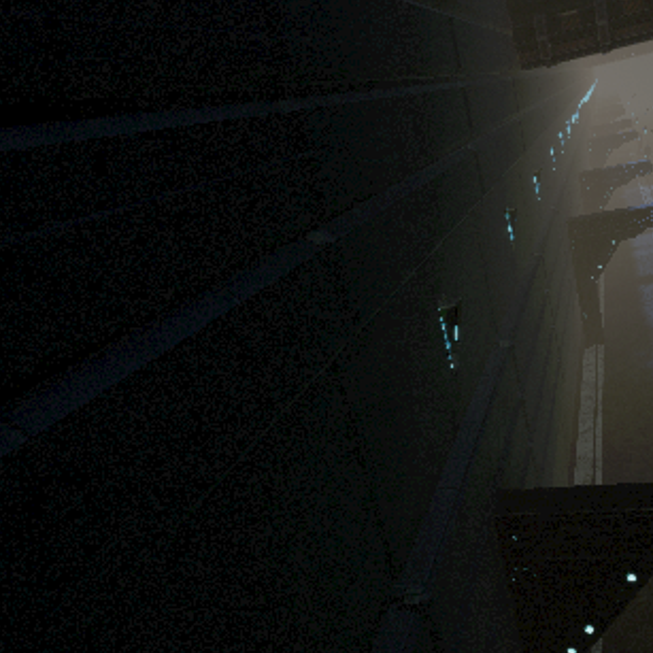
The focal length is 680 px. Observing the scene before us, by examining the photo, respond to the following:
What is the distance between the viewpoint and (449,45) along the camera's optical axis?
9313 mm

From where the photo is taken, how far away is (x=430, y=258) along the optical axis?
7.90 metres

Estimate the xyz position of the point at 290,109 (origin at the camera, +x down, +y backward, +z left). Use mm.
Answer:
(-1468, -4716, 210)

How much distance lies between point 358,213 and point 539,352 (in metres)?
9.09

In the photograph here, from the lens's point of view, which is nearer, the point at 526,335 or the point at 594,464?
the point at 526,335

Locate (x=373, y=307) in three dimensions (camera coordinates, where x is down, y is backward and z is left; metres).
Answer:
(-0.15, -5.45, -0.41)

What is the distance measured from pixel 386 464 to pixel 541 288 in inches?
412

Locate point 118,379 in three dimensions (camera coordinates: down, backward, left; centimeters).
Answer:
(21, -284, 81)

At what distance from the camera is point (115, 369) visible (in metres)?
2.89

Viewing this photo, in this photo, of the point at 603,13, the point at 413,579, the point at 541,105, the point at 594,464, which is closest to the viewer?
the point at 413,579

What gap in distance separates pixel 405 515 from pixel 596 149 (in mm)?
50049

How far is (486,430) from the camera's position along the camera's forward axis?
8431mm

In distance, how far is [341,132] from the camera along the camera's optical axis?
5.31m

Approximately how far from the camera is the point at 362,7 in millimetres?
6156

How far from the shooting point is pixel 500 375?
32.3 ft

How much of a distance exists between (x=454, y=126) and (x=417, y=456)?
15.2ft

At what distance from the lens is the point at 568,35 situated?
602 inches

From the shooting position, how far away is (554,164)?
24228 mm

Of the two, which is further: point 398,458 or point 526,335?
point 526,335

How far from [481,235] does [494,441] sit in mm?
3591

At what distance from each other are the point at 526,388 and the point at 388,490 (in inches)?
258

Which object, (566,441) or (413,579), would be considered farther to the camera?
(566,441)

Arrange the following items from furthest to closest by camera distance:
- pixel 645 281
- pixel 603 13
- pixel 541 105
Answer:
pixel 645 281
pixel 541 105
pixel 603 13
